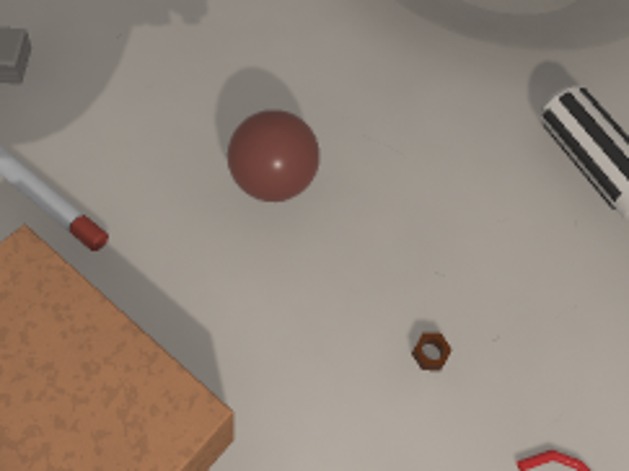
The distance from the camera to the spot at (x=578, y=16) is sixteen inches.
The pen seen at (x=1, y=159) lies at roughly thirteen inches from the camera.
The 3D distance between the pen seen at (x=1, y=159) and the ball seen at (x=273, y=156) comes to five inches.
Taking depth into account, the spot at (x=386, y=379) and the spot at (x=557, y=218) are four inches apart.
The nut seen at (x=436, y=342) and the spot at (x=200, y=47) sit about seven inches from each other.
Along the camera's viewing axis, the spot at (x=386, y=379) is twelve inches out.
The camera sees the nut seen at (x=436, y=342) at a depth of twelve inches.
